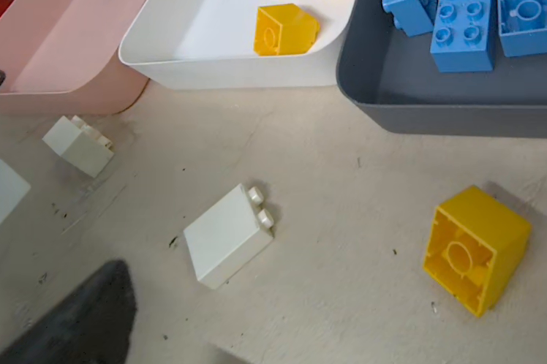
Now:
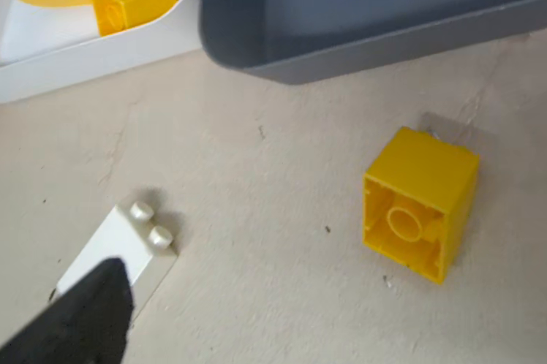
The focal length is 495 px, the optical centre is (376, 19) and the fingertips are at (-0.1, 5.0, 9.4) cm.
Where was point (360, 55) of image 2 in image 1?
[451, 117]
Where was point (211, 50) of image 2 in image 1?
[340, 86]
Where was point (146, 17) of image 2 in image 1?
[294, 48]
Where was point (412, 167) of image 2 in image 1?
[475, 212]
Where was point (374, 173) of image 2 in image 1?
[444, 207]
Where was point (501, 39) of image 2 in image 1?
out of view
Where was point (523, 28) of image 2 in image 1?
out of view
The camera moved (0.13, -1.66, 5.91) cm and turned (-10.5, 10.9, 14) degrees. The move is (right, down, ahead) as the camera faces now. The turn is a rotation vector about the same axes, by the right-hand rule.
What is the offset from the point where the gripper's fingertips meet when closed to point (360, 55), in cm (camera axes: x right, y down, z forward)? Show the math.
Same point in image 1: (451, 117)
Lens distortion: small, but non-square pixels can throw off triangulation
Depth ≈ 18.7 cm
Right of the camera = (x − centre x) × depth / focal length = (360 − 376) × 18.7 / 495 = -0.6 cm
Down from the camera = (y − centre y) × depth / focal length = (55 − 19) × 18.7 / 495 = 1.4 cm
Offset = (right, down, depth) − fingertips = (-0.6, 1.4, 18.7) − (-0.1, 5.0, 9.4) = (-0.5, -3.6, 9.3) cm
If I closed now, would that point be between the fingertips? no
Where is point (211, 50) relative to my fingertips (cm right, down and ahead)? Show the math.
Same point in image 1: (340, 86)
Lens distortion: small
Corrected for the turn = (340, 86) rotated by (10.5, -10.9, -14) degrees = (251, 15)
Shift in x = 251 − 211 = 40 px
Pixels from centre = 251 − 376 = -125 px
Depth = (focal length × move right − pixels from centre × move ahead) / shift = (495 × 0.13 − (-125) × 5.91) / 40 = (64.35 − (-738.75)) / 40 = 803.1 / 40 = 20.1 cm
Right of the camera = (x − centre x) × depth / focal length = (211 − 376) × 20.1 / 495 = -6.7 cm
Down from the camera = (y − centre y) × depth / focal length = (50 − 19) × 20.1 / 495 = 1.3 cm
Offset = (right, down, depth) − fingertips = (-6.7, 1.3, 20.1) − (-0.1, 5.0, 9.4) = (-6.6, -3.7, 10.7) cm
If I closed now, would that point be between the fingertips? no
